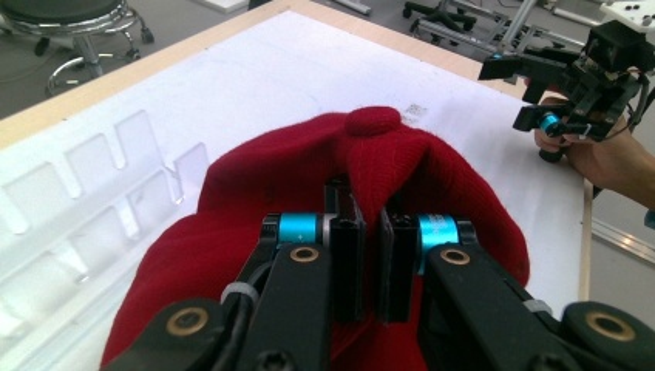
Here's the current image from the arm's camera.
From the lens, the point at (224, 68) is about 442 millimeters away.
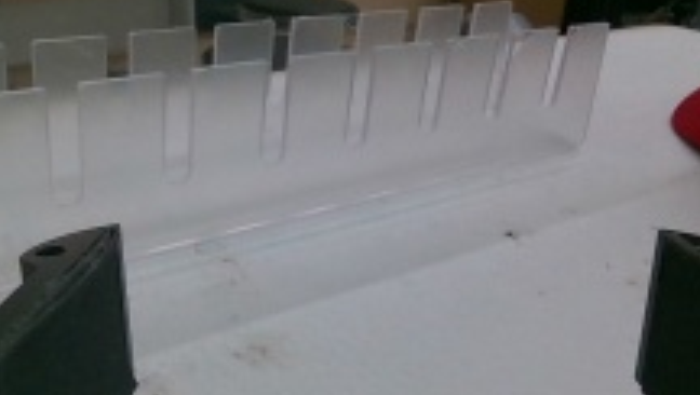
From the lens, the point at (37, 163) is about 227 millimeters away.
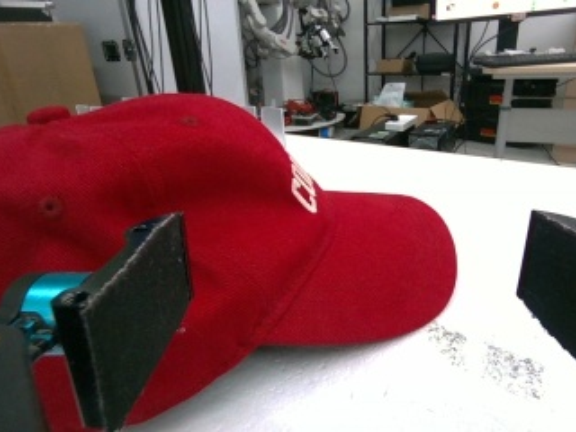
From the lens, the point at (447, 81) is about 2994 millimeters away.
